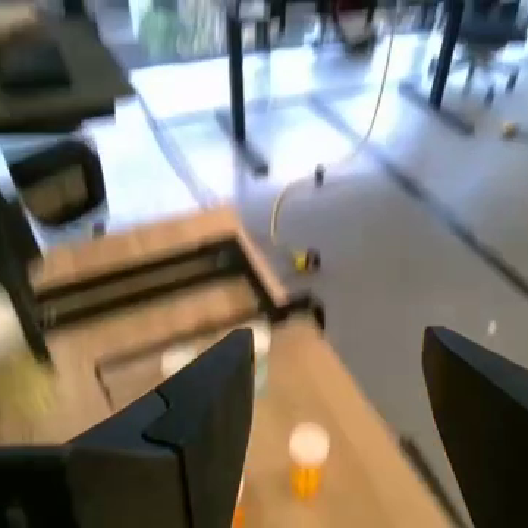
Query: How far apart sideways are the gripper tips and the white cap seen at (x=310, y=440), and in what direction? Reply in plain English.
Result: 0.4cm left to line up with the white cap seen at (x=310, y=440).
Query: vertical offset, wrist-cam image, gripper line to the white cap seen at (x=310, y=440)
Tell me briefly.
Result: Should be 16.6cm down.
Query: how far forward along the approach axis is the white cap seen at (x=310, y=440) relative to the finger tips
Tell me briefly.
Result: Close to 16.0cm.
